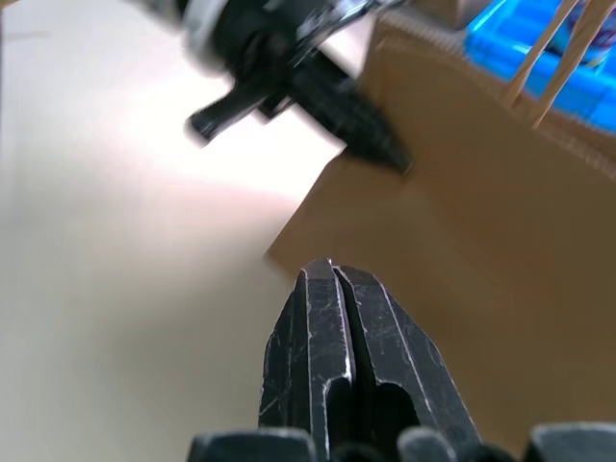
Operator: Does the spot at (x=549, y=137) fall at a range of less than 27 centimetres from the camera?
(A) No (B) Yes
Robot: (B) Yes
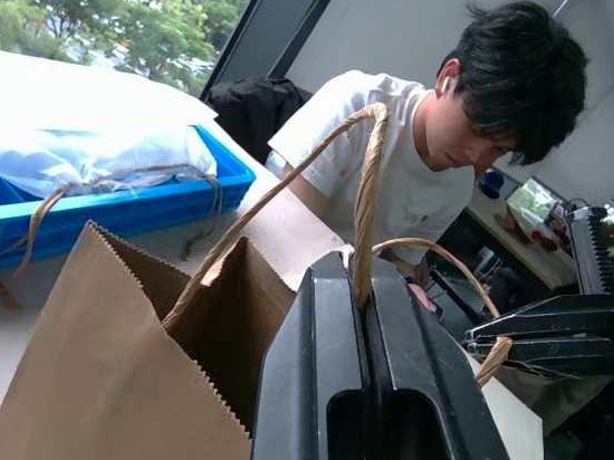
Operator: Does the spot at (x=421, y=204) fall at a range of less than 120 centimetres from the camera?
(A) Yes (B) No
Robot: (A) Yes
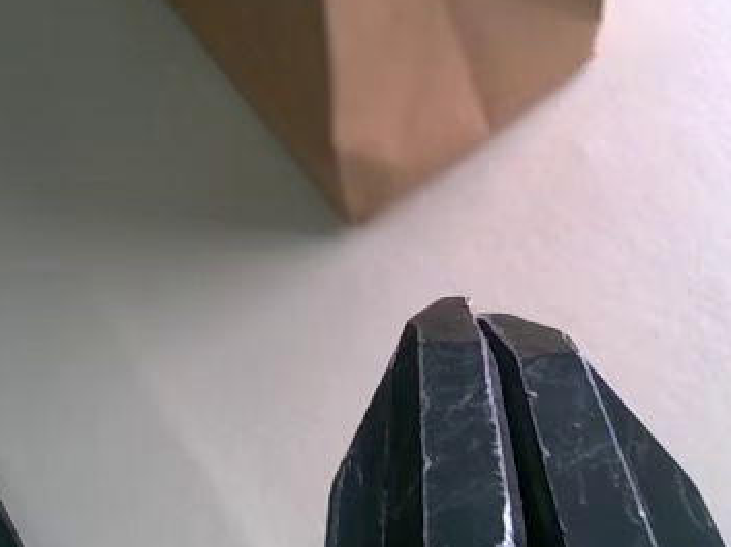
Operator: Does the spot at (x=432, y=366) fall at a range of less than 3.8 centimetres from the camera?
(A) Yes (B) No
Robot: (B) No
